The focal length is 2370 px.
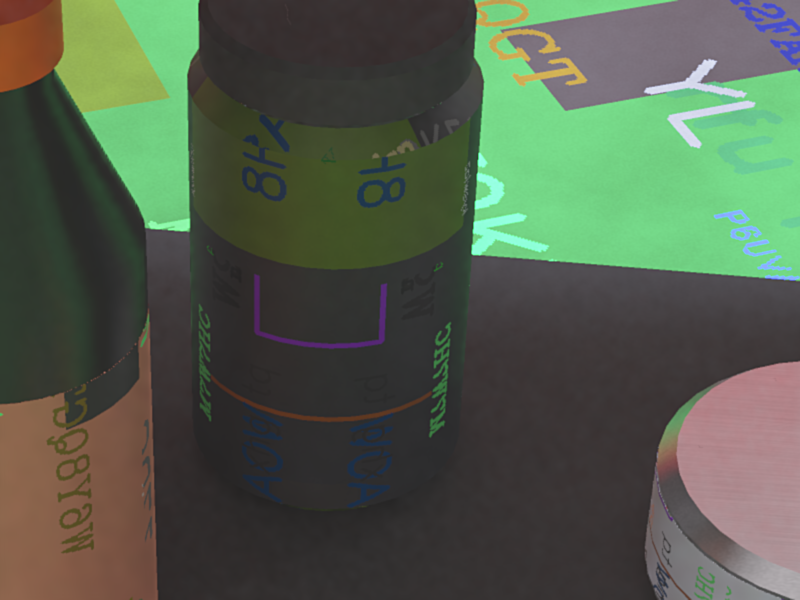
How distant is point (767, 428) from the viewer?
0.543m

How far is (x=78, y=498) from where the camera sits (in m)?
0.451

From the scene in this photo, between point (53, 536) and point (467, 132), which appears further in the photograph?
point (467, 132)

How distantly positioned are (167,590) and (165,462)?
4.5 centimetres

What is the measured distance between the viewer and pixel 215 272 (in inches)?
20.96

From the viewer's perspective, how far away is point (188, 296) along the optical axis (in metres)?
0.633

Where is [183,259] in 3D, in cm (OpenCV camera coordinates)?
(-5.9, -1.1, 64.6)

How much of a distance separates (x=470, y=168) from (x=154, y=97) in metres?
0.239

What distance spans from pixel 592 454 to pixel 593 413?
16mm

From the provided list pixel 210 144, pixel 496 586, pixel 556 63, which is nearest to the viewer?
pixel 210 144

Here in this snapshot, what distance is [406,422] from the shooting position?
550 millimetres

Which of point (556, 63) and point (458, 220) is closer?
point (458, 220)

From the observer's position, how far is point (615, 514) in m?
0.570

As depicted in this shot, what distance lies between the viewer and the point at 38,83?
41.5 centimetres

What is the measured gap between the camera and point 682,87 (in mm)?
760

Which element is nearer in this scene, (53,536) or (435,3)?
(53,536)

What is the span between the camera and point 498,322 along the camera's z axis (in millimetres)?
629

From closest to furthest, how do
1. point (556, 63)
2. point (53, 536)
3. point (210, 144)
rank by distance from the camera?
point (53, 536) → point (210, 144) → point (556, 63)

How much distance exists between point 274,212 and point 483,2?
0.305 m

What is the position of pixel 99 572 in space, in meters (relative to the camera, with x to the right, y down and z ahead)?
(-0.059, 0.054, 0.466)

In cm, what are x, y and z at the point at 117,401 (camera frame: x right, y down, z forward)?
(-5.3, 1.9, 44.6)

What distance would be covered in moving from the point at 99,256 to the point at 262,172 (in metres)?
0.084

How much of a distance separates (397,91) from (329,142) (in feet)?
0.060
